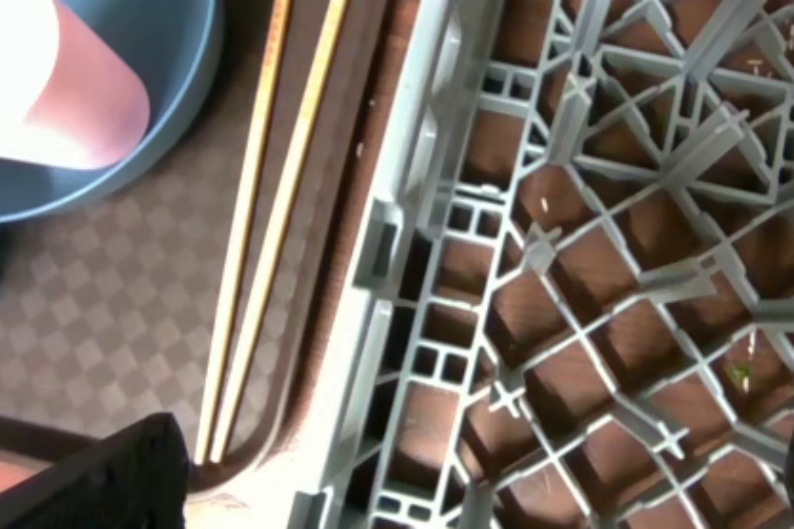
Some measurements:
To approach the pale pink cup from its side facing toward the gripper, should you come in from the right or left, in the camera's view?
right

If this photo were flipped left-to-right, on which side would the pale pink cup appear, left or right?
right

